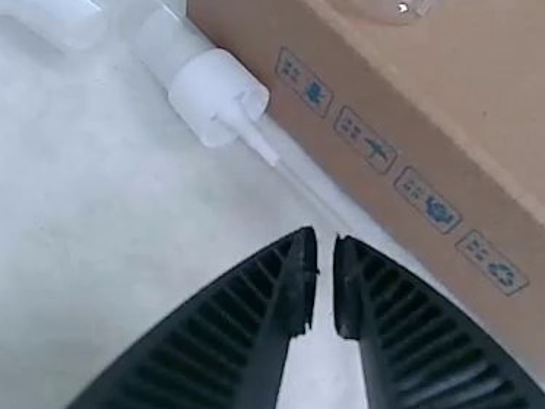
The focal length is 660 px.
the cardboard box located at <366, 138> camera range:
17.0 cm.
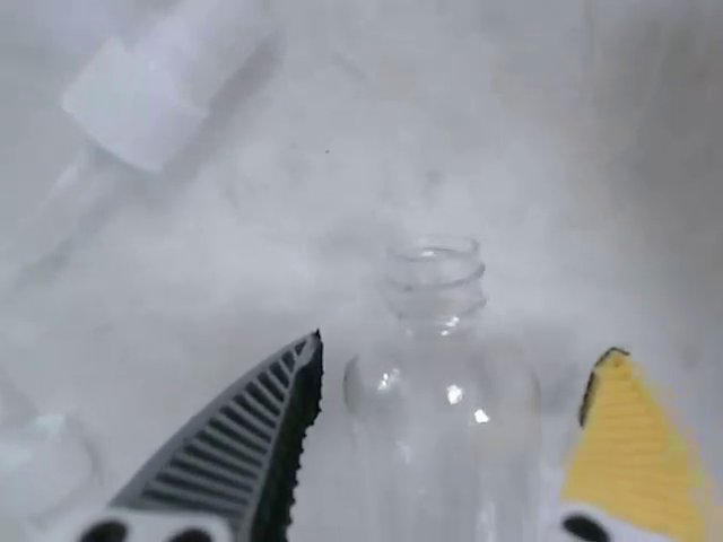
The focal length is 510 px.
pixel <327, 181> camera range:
12.3 cm.
